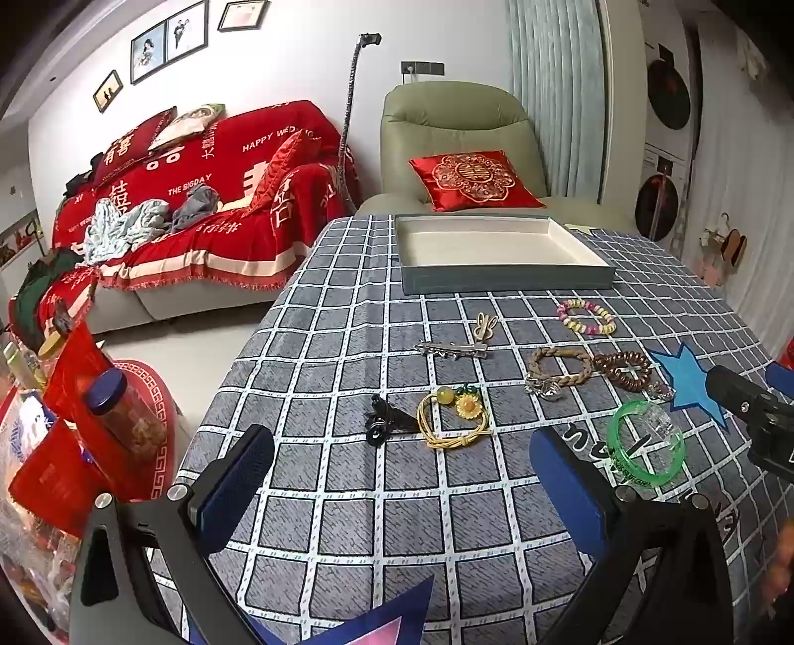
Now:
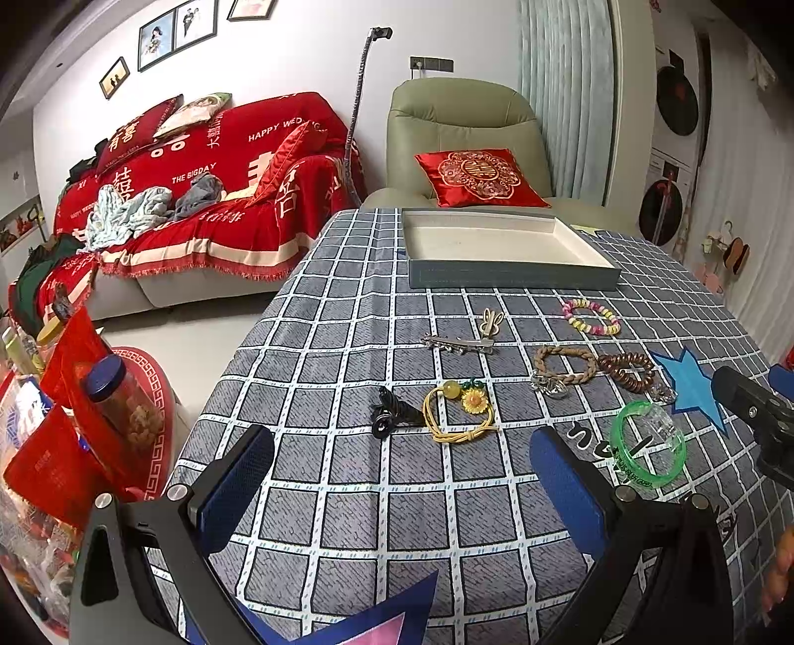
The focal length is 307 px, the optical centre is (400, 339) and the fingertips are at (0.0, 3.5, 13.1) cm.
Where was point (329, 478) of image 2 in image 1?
[325, 485]
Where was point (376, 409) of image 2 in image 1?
[371, 417]
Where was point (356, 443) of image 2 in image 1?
[351, 451]
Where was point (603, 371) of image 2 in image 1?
[599, 371]
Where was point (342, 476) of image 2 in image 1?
[338, 484]
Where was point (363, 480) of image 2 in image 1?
[359, 487]
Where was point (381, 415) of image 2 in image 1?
[375, 422]
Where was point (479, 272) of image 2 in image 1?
[473, 276]
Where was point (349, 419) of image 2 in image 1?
[344, 427]
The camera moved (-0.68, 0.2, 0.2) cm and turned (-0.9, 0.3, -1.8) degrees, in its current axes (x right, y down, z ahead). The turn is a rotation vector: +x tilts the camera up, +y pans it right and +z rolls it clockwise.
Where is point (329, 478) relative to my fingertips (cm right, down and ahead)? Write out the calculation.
Match in image 1: (325, 485)
Lens distortion: too large to triangulate
Depth by eye ≈ 17.5 cm
Right of the camera ≈ -4.5 cm
Down from the camera ≈ 8.7 cm
From the fingertips = (right, down, depth) - fingertips = (-4.5, 8.7, 17.5) - (0.0, 3.5, 13.1) = (-4.5, 5.2, 4.4) cm
Would closing now pinch that exact spot? no
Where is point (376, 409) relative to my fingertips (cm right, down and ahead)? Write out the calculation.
Match in image 1: (371, 417)
Lens distortion: small
With the camera's turn undone = (371, 417) rotated by (0.9, -0.3, 1.8) degrees = (367, 411)
Parallax in x = 367 - 376 = -9 px, too small to triangulate
Depth by eye ≈ 19.9 cm
Right of the camera = (x - centre x) × depth / focal length = (376 - 400) × 19.9 / 307 = -1.6 cm
Down from the camera = (y - centre y) × depth / focal length = (409 - 339) × 19.9 / 307 = 4.5 cm
From the fingertips = (right, down, depth) - fingertips = (-1.6, 4.5, 19.9) - (0.0, 3.5, 13.1) = (-1.6, 1.0, 6.8) cm
Would closing now pinch that exact spot? no
